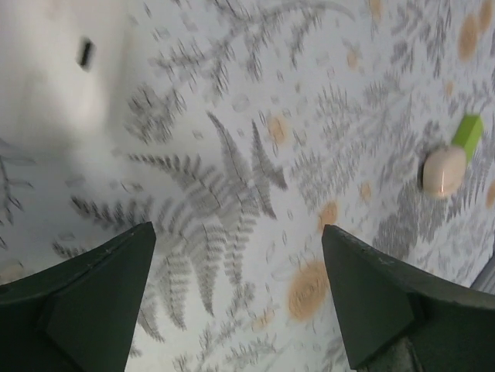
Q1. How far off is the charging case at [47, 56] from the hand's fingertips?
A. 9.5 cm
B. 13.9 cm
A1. A. 9.5 cm

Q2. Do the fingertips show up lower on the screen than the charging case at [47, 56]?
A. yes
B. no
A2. A. yes

